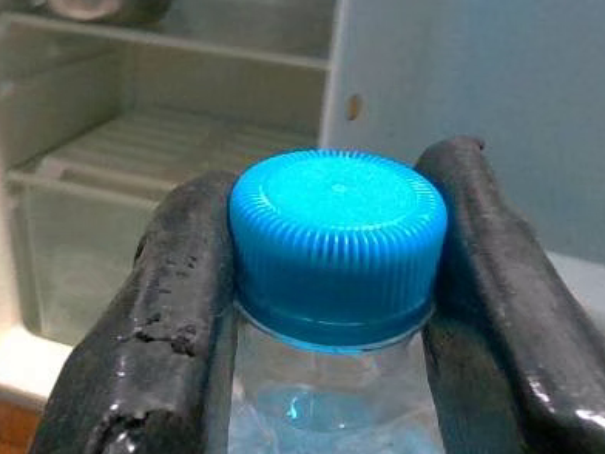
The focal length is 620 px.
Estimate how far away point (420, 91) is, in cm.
36.8
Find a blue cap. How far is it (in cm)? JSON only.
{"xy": [337, 237], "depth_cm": 7.2}
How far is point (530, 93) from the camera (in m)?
0.353
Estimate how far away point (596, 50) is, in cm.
32.2
